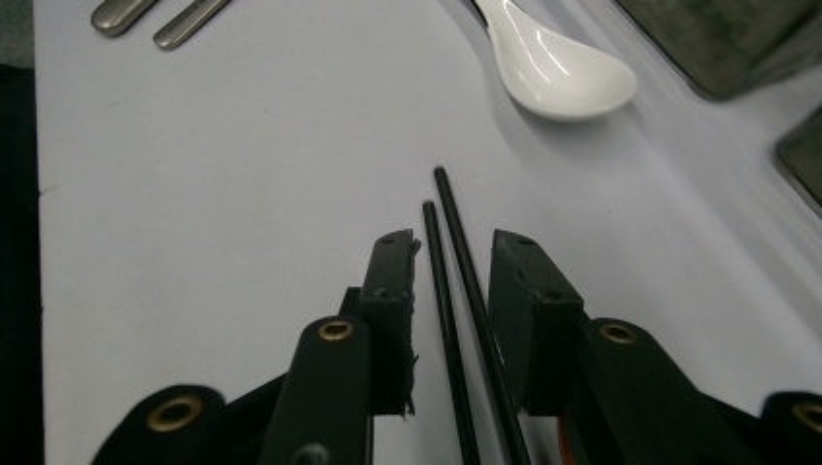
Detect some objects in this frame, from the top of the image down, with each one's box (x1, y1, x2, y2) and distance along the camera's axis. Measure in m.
white spoon: [473, 0, 636, 120], 0.161 m
dark green container: [616, 0, 822, 101], 0.152 m
black chopstick: [434, 167, 531, 465], 0.120 m
black chopstick: [423, 202, 481, 465], 0.133 m

